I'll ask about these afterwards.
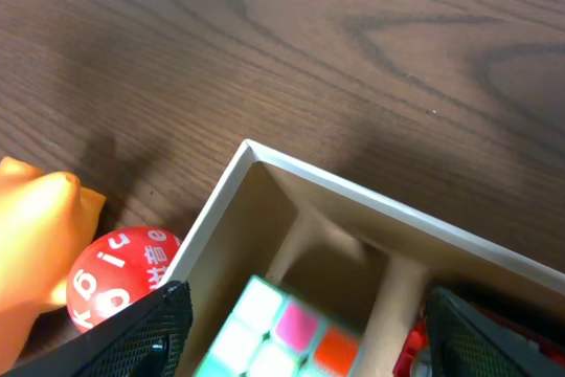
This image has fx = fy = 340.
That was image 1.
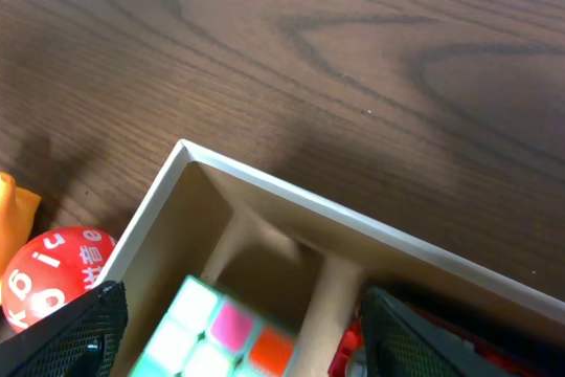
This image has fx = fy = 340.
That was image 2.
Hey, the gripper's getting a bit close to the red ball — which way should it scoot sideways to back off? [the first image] right
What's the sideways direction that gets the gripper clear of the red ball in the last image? right
